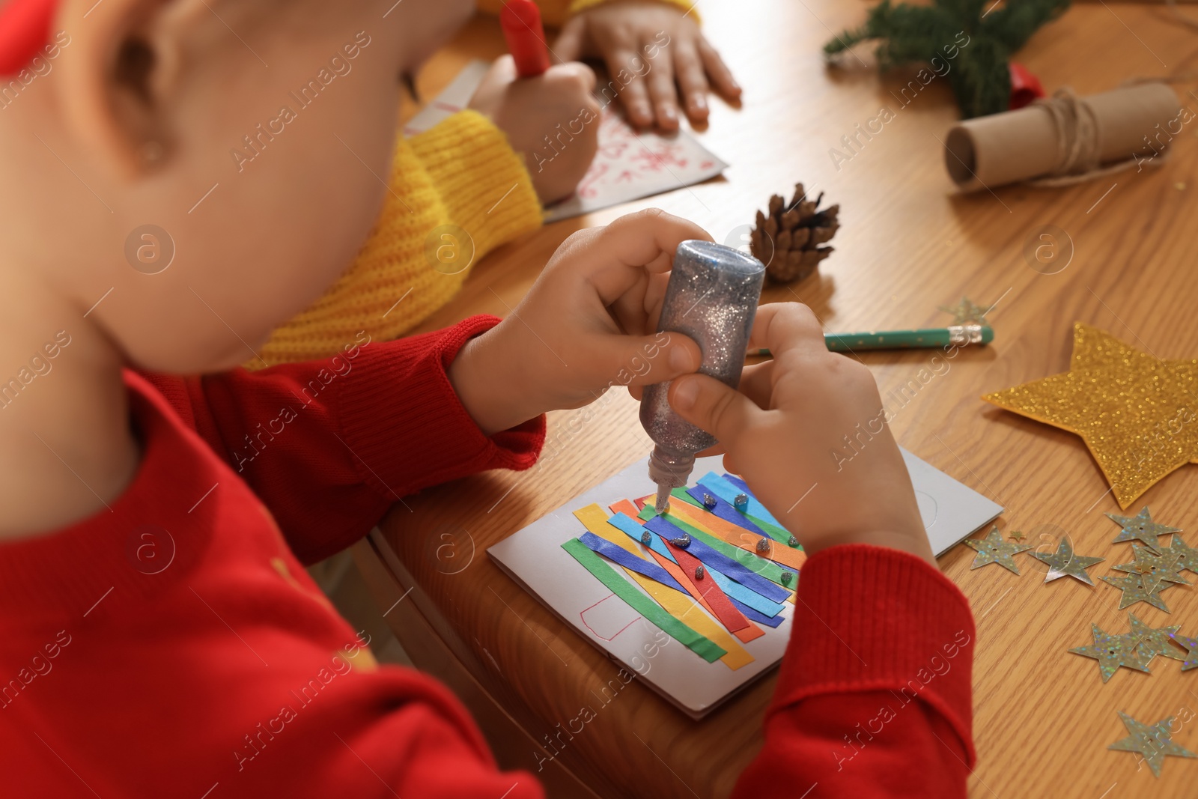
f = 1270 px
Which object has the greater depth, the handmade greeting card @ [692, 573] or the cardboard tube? cardboard tube
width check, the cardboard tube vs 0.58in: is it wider Yes.
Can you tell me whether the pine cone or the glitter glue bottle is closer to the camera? glitter glue bottle
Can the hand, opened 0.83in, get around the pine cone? No.
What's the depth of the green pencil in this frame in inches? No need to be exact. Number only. 21
